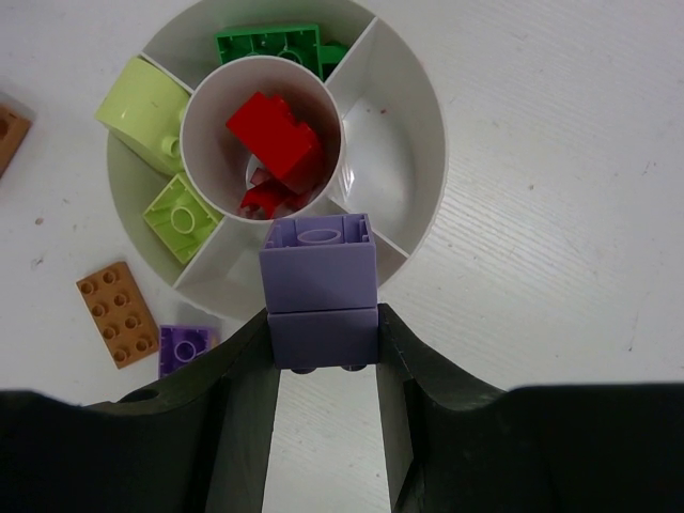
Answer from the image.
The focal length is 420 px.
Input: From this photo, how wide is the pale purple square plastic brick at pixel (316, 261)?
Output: 3.1 centimetres.
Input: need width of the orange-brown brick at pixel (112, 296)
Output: 3.4 centimetres.
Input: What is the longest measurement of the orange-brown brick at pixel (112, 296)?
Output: 6.1 centimetres.
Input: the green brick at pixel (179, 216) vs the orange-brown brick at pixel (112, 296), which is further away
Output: The orange-brown brick.
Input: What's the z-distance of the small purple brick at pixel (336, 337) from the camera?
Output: 12.3 centimetres.
